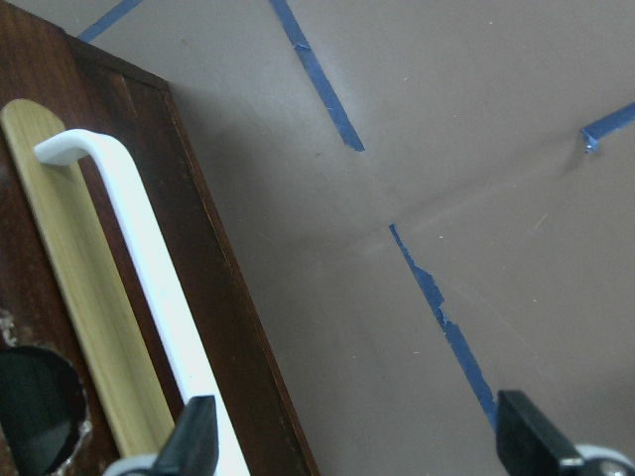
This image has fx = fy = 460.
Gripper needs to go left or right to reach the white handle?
To line up with the white handle, the gripper must shift left.
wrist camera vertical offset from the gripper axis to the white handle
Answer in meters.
The TCP, moving up or down in the tool frame to center on the white handle, needs to go 0.090 m up.
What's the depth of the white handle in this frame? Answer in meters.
From where the picture was taken, the white handle is about 0.170 m away.
